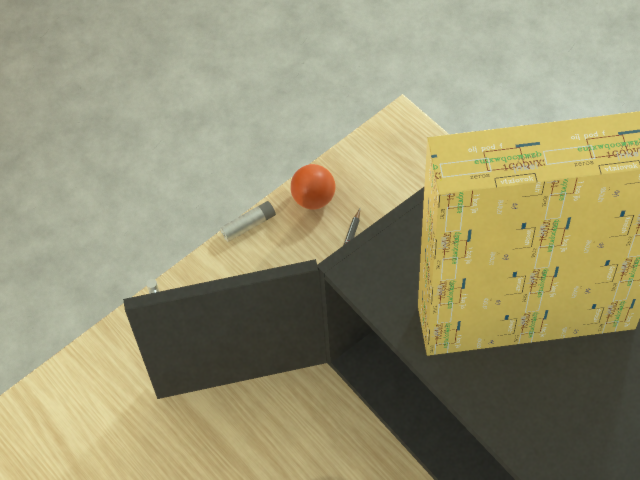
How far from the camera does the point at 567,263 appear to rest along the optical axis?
1.146 m

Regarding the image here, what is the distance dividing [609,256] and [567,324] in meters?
0.129

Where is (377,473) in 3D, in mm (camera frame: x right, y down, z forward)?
(65, 263, 1456)

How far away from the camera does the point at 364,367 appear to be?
150.9 centimetres

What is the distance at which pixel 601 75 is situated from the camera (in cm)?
251.8

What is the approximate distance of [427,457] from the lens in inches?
57.08

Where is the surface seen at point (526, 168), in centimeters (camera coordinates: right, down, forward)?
(16.4, -5.7, 103.0)

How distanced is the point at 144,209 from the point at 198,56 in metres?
0.367

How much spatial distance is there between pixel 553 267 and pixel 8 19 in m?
1.787

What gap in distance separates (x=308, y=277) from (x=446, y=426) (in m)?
0.266

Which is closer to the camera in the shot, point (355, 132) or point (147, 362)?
point (147, 362)

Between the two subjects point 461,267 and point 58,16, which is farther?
point 58,16

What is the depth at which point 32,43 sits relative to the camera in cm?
261.5

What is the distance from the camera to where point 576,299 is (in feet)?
3.968

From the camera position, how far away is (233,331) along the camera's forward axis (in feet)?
4.612

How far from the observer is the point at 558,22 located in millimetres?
2589

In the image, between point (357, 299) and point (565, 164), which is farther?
point (357, 299)
